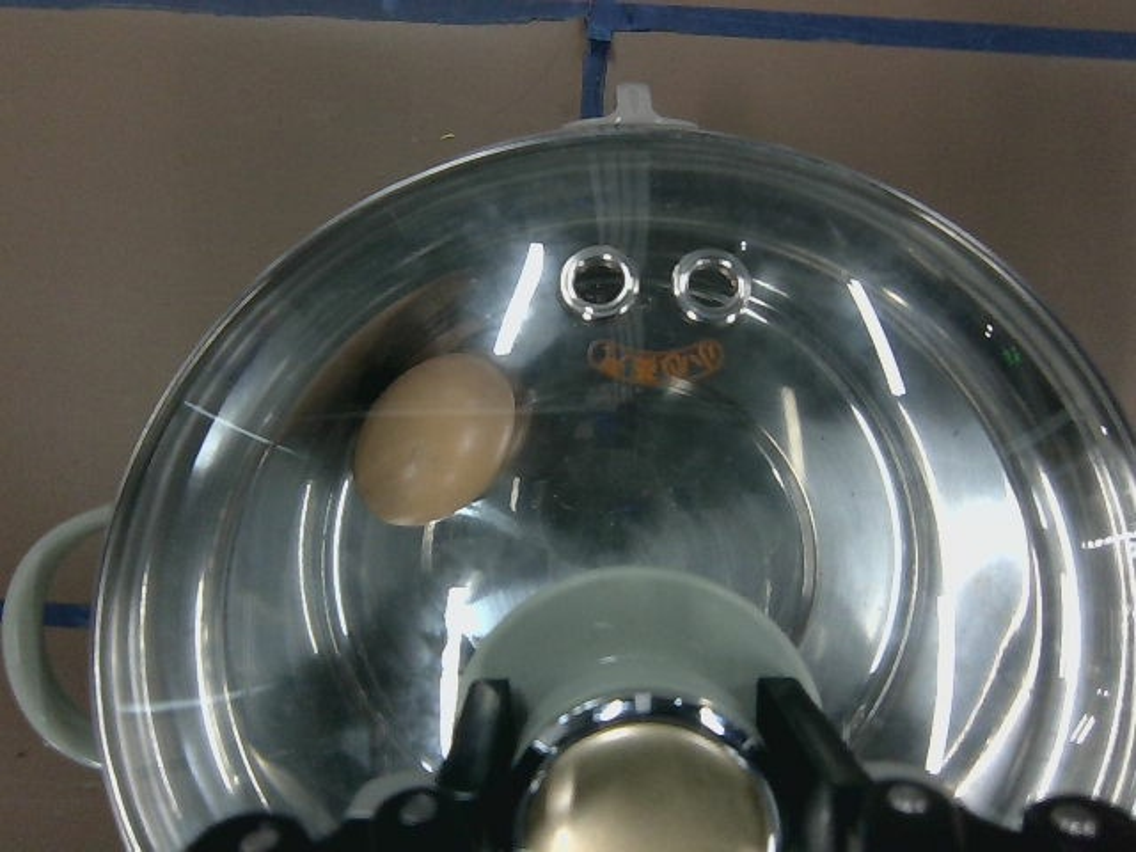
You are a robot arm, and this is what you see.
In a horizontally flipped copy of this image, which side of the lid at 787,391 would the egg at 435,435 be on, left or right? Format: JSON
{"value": "right"}
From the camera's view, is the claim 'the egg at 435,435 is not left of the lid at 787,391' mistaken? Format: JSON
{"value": "yes"}
